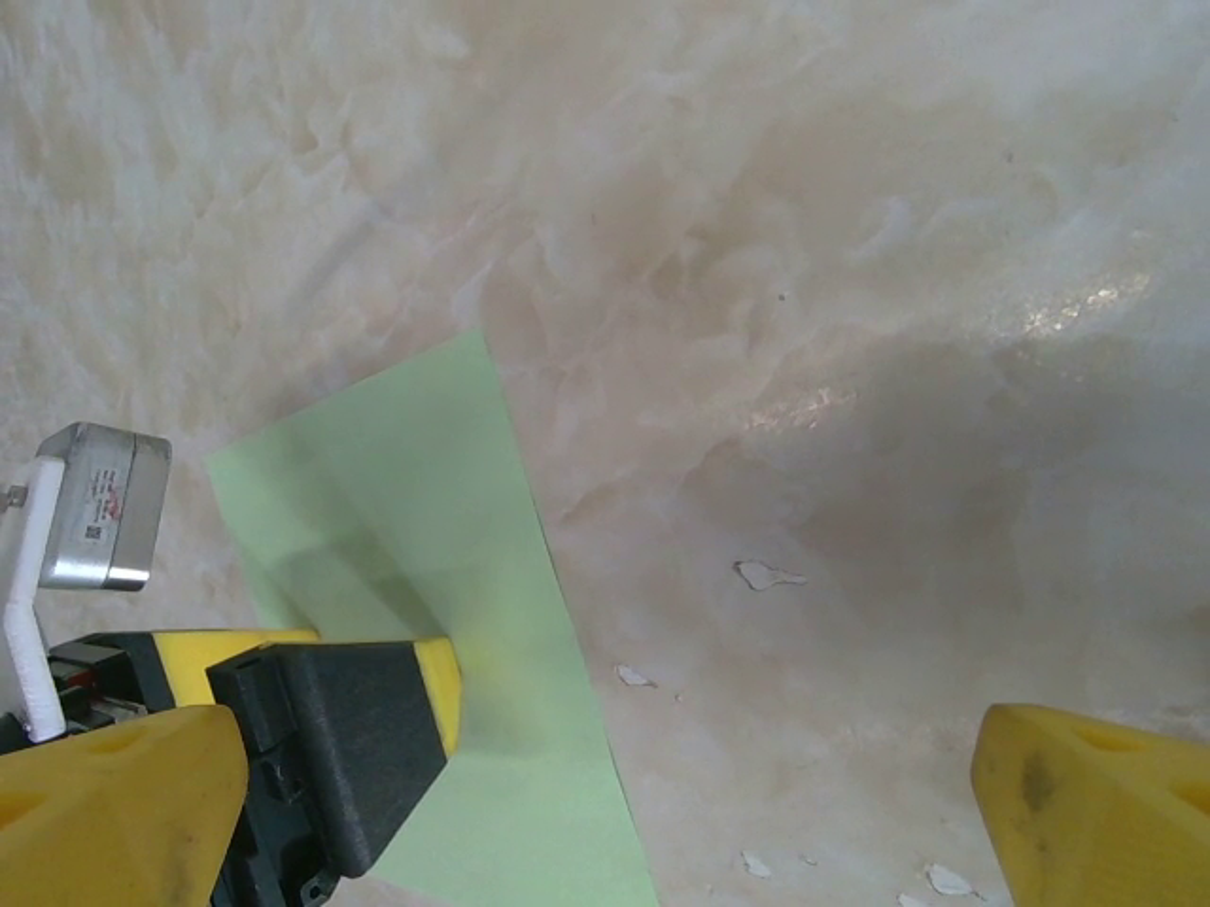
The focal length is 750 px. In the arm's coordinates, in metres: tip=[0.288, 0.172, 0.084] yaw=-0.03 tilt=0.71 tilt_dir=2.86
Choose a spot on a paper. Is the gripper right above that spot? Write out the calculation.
Paper: pixel (380, 514)
Where the gripper would land: (845, 555)
Offset right in the image ≈ -0.155 m
Offset up in the image ≈ -0.028 m (measured parallel to the ground, though from here the point appears above the landing spot)
Image right, in the arm's axes = (cos(yaw), sin(yaw)) = (cos(-0.03), sin(-0.03)) = (1.000, -0.030)
Image up, in the arm's axes = (-sin(yaw), cos(yaw)) = (0.030, 1.000)
Move = offset right * image right + offset up * image up = -0.155 * (1.000, -0.030) + (-0.028) * (0.030, 1.000) = (-0.156, -0.023) m
Target = tip + move = (0.288, 0.172) + (-0.156, -0.023) = (0.132, 0.149) m
Distance to move = sqrt((-0.156)^2 + (-0.023)^2) = 0.158 m
Lined up (within 0.02 m)? 0.158 >= 0.02, so no
